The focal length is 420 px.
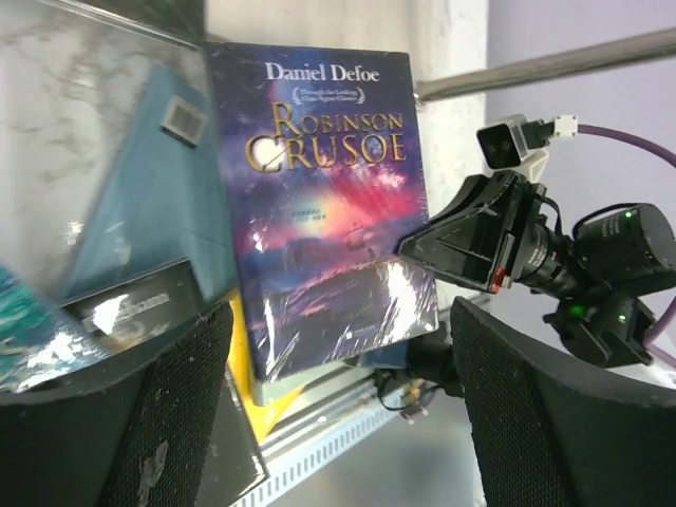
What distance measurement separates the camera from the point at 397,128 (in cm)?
30.9

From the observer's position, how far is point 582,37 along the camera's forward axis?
0.704 metres

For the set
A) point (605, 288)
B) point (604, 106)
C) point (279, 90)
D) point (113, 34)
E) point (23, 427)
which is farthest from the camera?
point (604, 106)

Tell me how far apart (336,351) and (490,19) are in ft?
2.556

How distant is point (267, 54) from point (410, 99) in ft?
0.367

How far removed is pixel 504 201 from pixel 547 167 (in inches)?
20.36

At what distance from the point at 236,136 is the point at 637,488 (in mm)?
251

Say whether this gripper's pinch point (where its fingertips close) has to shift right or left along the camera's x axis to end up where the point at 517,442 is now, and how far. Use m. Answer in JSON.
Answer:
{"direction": "right", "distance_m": 0.041}

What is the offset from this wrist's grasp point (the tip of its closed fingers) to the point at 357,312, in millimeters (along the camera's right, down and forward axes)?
(11, 22, 148)

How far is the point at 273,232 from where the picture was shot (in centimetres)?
26.8

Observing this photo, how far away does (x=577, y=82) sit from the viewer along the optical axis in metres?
0.718

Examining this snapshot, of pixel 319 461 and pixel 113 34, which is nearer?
pixel 113 34

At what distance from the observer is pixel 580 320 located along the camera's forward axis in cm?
38.0

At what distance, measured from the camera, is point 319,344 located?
0.285 meters

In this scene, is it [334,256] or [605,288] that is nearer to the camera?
[334,256]

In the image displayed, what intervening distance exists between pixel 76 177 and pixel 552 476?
32.9 cm

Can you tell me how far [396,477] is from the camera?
2.144 feet

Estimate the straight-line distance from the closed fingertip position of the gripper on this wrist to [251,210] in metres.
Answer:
0.135

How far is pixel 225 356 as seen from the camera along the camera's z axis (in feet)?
0.469

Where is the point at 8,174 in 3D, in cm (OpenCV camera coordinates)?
(-21.6, -5.2, 26.4)

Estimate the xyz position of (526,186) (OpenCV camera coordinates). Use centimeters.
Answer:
(14.9, -5.6, 33.7)

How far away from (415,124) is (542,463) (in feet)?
0.904

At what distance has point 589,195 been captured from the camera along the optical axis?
73.0 centimetres

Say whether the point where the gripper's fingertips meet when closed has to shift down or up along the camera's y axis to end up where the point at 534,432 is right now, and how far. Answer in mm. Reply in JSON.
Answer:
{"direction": "down", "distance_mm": 17}

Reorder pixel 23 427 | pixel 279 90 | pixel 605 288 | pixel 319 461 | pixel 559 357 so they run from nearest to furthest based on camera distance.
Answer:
pixel 23 427
pixel 559 357
pixel 279 90
pixel 605 288
pixel 319 461

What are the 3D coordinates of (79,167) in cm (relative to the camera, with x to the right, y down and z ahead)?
(-18.9, -6.3, 29.3)

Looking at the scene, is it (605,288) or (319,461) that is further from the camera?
(319,461)
